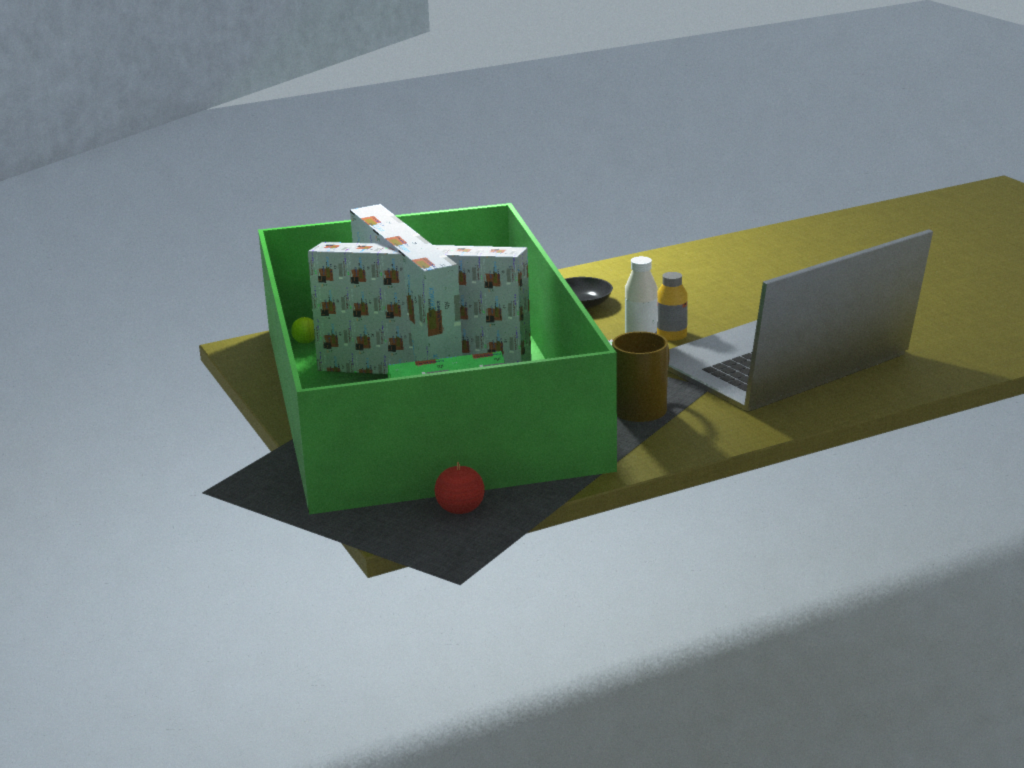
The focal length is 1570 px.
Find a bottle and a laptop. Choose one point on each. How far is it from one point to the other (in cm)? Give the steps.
Bottle: at (672, 307), depth: about 238.9 cm
Laptop: at (814, 327), depth: about 217.8 cm
Difference across the image: about 17.9 cm
Depth difference = 238.9 - 217.8 = 21.1 cm
Distance = sqrt(difference across the image^2 + depth difference^2) = sqrt(17.9^2 + 21.1^2) = 27.7 cm
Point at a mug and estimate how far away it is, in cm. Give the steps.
Location: (641, 375)
Edges: (639, 331), (646, 421)
Apparent size = sqrt((646 - 639)^2 + (421 - 331)^2) = 90 px
Actual size: about 12.8 cm
Depth = focal length * actual size / apparent size = 1570 * 12.8 / 90 = 223.3 cm
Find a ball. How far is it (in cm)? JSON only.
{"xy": [303, 330], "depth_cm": 241.3}
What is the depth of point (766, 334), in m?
2.124
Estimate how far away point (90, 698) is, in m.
2.844
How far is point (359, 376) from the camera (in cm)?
232.3
